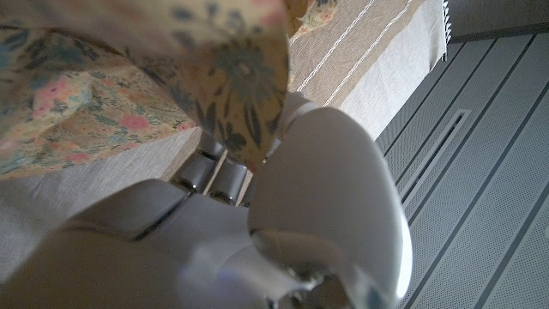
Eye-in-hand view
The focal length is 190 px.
The spot at (x=491, y=122) lies at roughly 125.1 cm from the camera.
In camera coordinates, the spot at (x=365, y=127) has a depth of 80.0 cm.
The distance between the camera and the spot at (x=489, y=193) comes out to 105.1 cm.
The spot at (x=365, y=127) and the spot at (x=489, y=193) sit about 88.5 cm from each other.
In terms of distance to the camera, between the spot at (x=377, y=18) and the spot at (x=497, y=173) the larger belongs to the spot at (x=497, y=173).
The estimated distance from the spot at (x=497, y=173) to the spot at (x=478, y=189) is 13.1 cm.
From the lens, the spot at (x=458, y=220) is about 106.0 cm away.
distance from the spot at (x=491, y=122) to the spot at (x=377, y=18) is roughly 124.8 cm
